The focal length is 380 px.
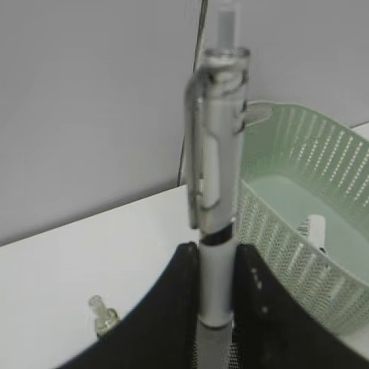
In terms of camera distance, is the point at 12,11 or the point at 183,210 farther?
the point at 183,210

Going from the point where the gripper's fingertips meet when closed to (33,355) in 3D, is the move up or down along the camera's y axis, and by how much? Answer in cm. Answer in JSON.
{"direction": "down", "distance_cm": 9.0}

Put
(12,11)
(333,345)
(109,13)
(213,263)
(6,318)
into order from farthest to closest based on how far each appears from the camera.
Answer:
(6,318) > (109,13) > (12,11) > (213,263) > (333,345)

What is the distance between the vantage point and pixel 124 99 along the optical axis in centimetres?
31.1

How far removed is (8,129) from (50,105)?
3.3 cm

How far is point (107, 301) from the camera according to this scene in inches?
12.12

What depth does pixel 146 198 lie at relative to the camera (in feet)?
1.291

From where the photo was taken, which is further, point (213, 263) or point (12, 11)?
point (12, 11)

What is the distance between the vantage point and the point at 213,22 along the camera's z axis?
12.13 inches

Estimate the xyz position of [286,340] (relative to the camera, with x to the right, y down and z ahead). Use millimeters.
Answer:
(18, 28, 69)

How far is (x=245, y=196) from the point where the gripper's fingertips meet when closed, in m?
0.178

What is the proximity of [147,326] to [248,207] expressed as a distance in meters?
0.227

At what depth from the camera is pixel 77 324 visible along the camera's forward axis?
29.2 cm

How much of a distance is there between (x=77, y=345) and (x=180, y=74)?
0.225m

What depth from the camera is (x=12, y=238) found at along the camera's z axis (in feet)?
1.134

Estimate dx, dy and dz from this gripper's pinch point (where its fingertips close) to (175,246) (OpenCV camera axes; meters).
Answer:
(-0.018, 0.030, 0.232)

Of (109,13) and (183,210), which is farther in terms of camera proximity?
(183,210)

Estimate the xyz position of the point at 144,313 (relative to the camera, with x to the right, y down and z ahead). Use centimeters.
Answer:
(-0.8, 2.7, 8.1)

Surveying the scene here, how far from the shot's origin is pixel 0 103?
26.1cm

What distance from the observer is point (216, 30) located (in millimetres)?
310

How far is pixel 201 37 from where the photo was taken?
0.310 meters

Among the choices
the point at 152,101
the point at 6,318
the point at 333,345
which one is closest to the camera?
the point at 333,345

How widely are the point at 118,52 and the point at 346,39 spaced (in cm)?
27.3

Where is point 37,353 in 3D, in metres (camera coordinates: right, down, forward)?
(-0.101, 0.117, 0.275)

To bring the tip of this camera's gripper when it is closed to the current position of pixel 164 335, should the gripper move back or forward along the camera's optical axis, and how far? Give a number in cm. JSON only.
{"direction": "back", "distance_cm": 4.9}

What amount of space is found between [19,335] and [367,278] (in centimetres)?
29.2
